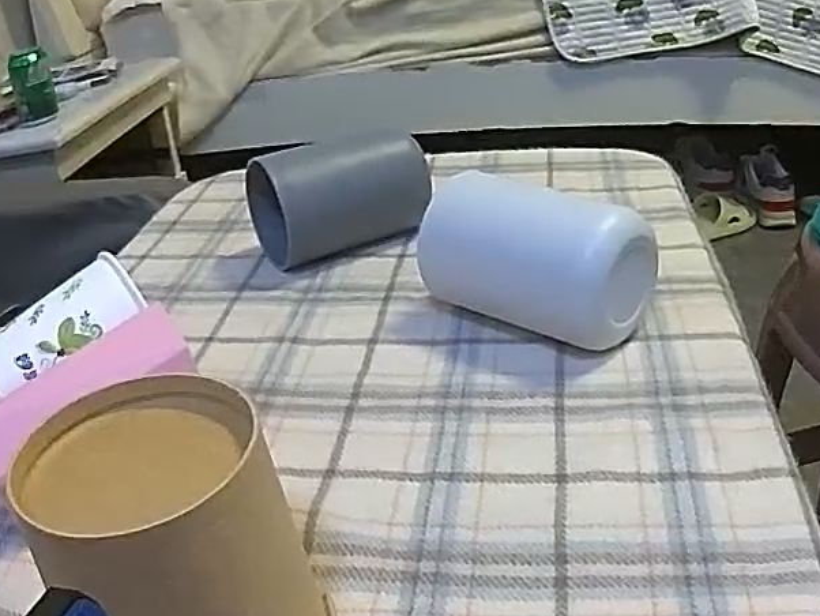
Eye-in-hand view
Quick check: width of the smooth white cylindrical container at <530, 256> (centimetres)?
6.6
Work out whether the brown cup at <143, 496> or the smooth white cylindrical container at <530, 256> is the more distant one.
smooth white cylindrical container
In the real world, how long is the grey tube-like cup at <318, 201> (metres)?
0.119
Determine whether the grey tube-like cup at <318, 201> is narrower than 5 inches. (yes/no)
yes
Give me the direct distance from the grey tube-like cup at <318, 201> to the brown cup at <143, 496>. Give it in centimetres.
30.5
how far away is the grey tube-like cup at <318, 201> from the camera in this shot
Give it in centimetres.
48.3
